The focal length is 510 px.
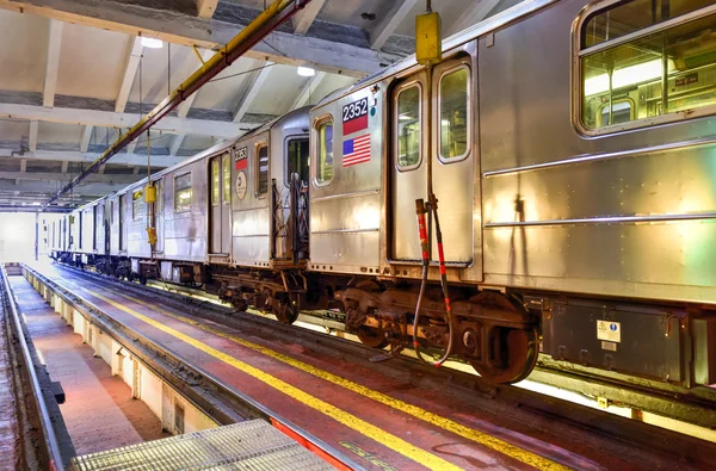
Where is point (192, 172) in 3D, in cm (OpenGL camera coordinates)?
(-379, 145, -1180)

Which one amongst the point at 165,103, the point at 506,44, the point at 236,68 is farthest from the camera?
the point at 236,68

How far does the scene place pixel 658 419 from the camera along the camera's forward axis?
4.94 metres

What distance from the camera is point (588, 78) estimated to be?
3770 millimetres

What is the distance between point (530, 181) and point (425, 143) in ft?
4.46

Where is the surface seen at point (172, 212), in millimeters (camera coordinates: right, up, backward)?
(-4686, 573, -13000)

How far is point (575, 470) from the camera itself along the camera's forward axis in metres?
3.59

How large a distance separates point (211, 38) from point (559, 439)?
826cm

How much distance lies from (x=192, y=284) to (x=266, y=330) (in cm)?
873

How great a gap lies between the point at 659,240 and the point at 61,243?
134 feet

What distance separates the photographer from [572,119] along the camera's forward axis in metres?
3.79

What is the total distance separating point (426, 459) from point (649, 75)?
3167 mm

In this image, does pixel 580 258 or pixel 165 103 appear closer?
pixel 580 258

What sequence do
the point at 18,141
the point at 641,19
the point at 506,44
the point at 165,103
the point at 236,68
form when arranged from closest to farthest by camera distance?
the point at 641,19 → the point at 506,44 → the point at 165,103 → the point at 236,68 → the point at 18,141

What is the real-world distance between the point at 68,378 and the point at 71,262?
30482mm

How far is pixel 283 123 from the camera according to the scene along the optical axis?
8242 millimetres

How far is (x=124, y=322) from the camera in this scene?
34.3ft

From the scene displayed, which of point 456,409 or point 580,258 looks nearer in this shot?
point 580,258

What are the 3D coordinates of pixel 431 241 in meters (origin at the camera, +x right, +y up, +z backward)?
(0.73, -0.06, -5.11)

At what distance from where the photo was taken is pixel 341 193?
645 cm

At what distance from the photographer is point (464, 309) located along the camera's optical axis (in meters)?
4.92

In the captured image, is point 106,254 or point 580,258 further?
point 106,254

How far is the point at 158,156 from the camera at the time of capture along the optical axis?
840 inches
